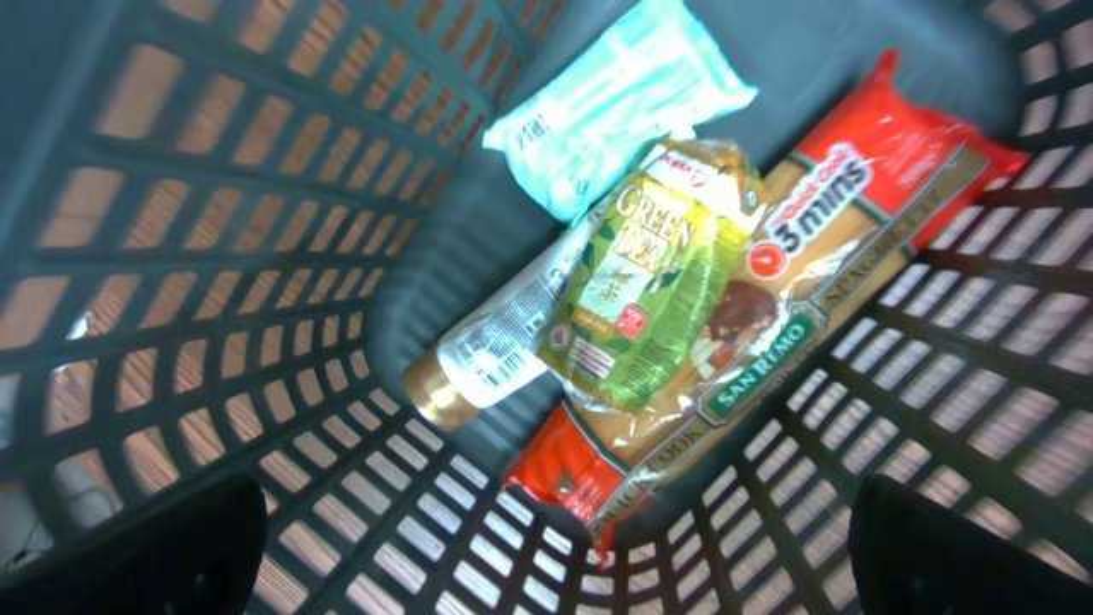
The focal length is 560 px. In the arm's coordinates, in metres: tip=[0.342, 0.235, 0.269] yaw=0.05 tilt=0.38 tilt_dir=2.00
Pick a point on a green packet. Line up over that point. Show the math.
Green packet: pixel (661, 255)
Spot straight below the gripper: (600, 340)
Gap right in the picture: about 0.029 m
Gap up in the picture: about 0.042 m
Picture right, in the arm's axes = (cos(yaw), sin(yaw)) = (cos(0.05), sin(0.05)) = (0.999, 0.050)
Picture up, in the arm's axes = (-sin(yaw), cos(yaw)) = (-0.050, 0.999)
Move = gap right * picture right + gap up * picture up = 0.029 * (0.999, 0.050) + 0.042 * (-0.050, 0.999) = (0.027, 0.043) m
New position = tip + move = (0.342, 0.235) + (0.027, 0.043) = (0.369, 0.278) m
Length of the move = sqrt(0.027^2 + 0.043^2) = 0.051 m
Lined up before moving (within 0.02 m)? 0.051 >= 0.02, so no
